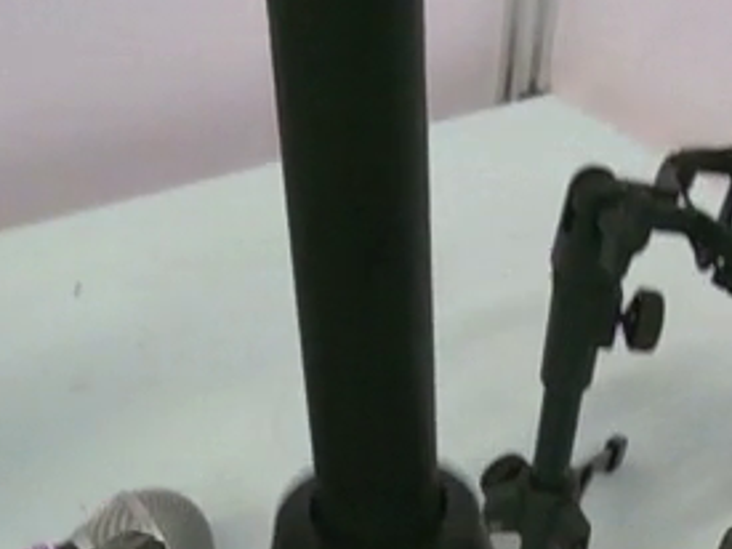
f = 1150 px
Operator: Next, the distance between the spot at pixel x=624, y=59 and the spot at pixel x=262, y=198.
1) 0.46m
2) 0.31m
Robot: 2
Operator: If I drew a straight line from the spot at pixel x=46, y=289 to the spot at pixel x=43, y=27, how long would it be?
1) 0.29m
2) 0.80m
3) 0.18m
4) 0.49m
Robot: 3
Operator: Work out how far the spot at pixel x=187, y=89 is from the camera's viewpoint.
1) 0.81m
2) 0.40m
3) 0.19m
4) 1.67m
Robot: 1
